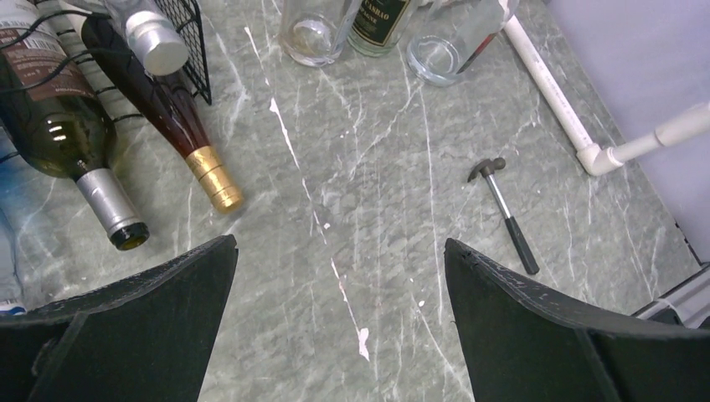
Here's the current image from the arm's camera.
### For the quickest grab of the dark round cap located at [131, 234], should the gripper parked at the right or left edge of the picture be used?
Left

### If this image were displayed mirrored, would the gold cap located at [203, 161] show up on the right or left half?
Right

